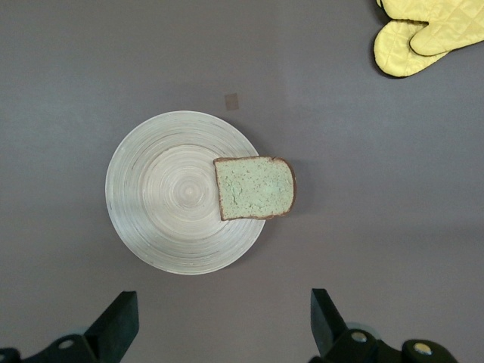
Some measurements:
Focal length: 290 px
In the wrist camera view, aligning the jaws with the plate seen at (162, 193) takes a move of 148 mm to the left and 11 mm up.
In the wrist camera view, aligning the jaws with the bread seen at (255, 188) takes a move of 29 mm to the right and 24 mm up.
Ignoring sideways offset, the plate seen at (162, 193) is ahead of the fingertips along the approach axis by 404 mm.
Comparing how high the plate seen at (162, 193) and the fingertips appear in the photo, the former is higher.
